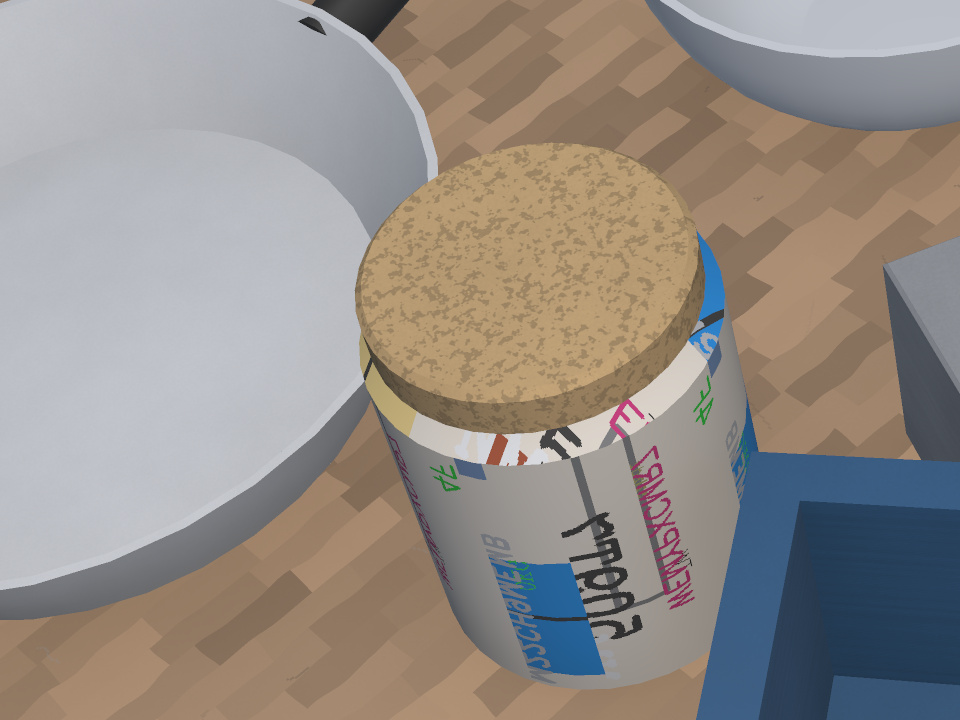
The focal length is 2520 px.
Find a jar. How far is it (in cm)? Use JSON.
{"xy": [561, 408], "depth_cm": 55.9}
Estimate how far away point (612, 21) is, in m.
0.807
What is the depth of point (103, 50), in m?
0.809
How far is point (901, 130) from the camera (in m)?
0.724
